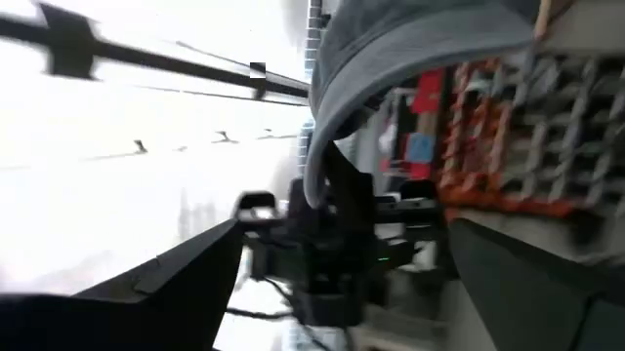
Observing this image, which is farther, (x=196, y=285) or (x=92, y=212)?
(x=92, y=212)

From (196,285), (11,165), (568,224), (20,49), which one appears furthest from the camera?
(568,224)

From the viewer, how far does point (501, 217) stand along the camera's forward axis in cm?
246.1

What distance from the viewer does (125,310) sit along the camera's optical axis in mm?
51

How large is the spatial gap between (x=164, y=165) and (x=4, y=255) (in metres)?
1.075

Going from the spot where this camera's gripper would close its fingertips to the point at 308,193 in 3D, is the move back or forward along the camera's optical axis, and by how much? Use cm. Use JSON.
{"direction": "forward", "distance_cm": 13.8}

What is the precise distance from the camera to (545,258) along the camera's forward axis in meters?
0.073

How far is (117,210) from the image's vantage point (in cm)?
206.2

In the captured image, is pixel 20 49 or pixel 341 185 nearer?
pixel 341 185

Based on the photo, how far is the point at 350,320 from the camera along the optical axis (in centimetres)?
25.1

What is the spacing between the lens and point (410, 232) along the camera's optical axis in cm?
26.0

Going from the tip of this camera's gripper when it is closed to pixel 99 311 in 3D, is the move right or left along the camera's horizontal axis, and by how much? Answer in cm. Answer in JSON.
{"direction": "left", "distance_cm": 4.3}

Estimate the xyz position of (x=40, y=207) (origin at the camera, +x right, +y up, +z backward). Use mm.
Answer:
(-1423, -154, -1616)

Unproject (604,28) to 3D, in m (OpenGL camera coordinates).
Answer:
(2.338, 1.198, -2.503)

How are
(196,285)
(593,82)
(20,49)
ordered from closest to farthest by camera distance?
(196,285), (20,49), (593,82)

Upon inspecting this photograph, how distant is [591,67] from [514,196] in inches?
31.83

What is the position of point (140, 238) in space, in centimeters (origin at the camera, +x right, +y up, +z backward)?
(-126.3, -44.2, -226.9)

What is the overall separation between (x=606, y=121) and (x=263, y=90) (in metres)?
2.019

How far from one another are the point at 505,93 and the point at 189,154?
2.359 metres

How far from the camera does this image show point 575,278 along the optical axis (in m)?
0.067

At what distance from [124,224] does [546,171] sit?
272.3 cm

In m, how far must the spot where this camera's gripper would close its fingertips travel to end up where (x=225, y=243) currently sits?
0.041

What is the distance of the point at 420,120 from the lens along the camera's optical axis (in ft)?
6.824

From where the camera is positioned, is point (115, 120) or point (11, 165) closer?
point (11, 165)

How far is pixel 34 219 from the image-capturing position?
5.252 ft

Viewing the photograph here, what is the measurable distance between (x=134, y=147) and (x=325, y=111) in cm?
227.9

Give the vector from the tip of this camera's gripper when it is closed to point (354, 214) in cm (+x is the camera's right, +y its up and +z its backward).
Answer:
(2.2, -1.0, -13.8)
